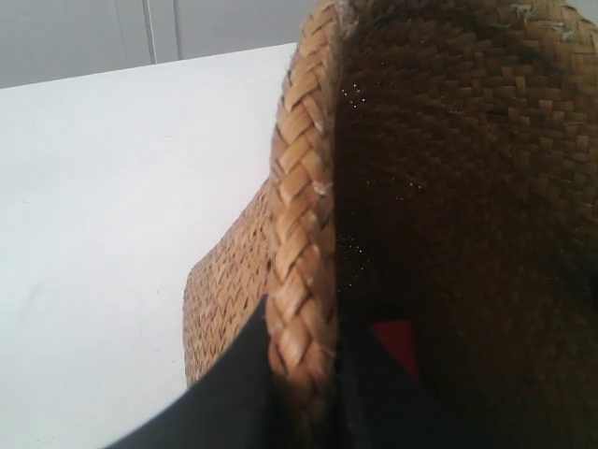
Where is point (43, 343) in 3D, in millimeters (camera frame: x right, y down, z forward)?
(-219, 121, 401)

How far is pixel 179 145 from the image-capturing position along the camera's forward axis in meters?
0.579

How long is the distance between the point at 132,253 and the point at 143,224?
0.123 feet

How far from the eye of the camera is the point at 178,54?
771 mm

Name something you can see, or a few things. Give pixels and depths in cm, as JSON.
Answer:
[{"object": "pale wall", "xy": [113, 38], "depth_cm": 69.6}]

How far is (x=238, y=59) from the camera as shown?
72.0cm

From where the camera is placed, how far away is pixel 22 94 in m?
0.603

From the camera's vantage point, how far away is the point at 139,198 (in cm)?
51.5

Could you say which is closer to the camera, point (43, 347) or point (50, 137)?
point (43, 347)

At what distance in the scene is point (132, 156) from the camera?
556 millimetres

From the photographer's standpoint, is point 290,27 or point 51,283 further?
point 290,27

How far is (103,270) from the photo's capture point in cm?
45.3

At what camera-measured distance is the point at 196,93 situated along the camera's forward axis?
0.651m

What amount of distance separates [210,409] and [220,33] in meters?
0.794

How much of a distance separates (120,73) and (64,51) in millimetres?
99

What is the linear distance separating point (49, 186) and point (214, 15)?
0.403 metres

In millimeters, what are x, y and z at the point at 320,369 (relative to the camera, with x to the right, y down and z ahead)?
(4, 25, 71)

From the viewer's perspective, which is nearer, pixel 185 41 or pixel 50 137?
pixel 50 137
